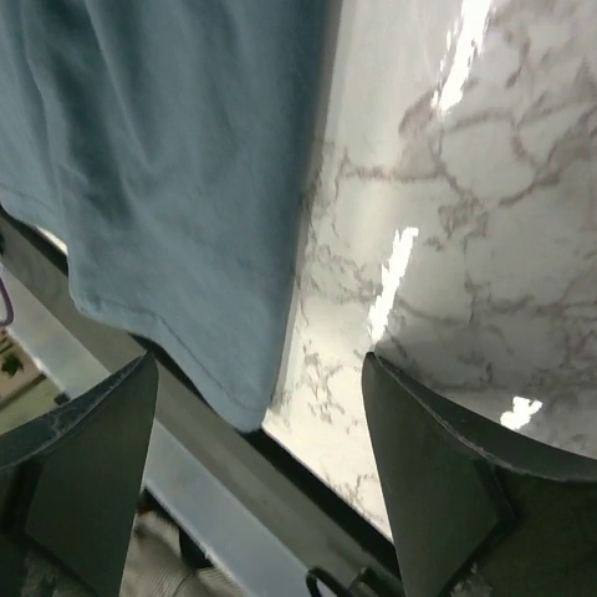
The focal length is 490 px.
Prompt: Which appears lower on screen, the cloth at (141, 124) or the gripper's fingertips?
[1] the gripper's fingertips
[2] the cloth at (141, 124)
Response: 1

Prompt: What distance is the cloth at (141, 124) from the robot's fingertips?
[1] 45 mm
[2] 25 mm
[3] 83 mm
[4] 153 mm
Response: 3

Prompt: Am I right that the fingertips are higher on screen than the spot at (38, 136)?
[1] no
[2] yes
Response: 1

